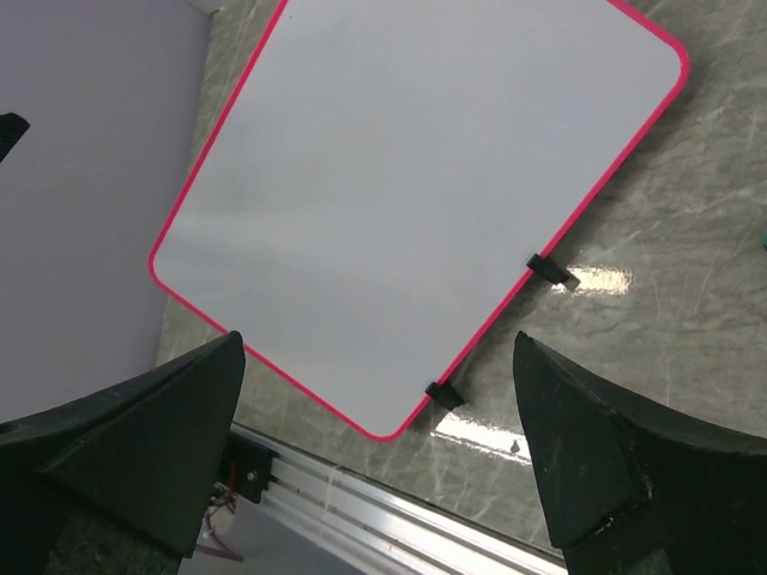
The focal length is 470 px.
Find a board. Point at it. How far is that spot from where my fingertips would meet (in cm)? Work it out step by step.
Where the fingertips would meet: at (376, 343), depth ≈ 14.9 cm
Board: at (408, 180), depth ≈ 39.8 cm
Ahead = object depth - fingertip depth = 39.8 - 14.9 = 24.9 cm
Right of the fingertips ≈ 1.8 cm
Down from the fingertips ≈ -10.7 cm
Total distance = sqrt(ahead^2 + right^2 + down^2) = sqrt(24.9^2 + 1.8^2 + (-10.7)^2) = 27.2 cm
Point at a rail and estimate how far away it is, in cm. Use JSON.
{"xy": [324, 497], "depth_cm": 53.8}
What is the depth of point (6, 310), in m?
0.694
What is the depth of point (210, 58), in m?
0.868
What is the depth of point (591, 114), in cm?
36.2
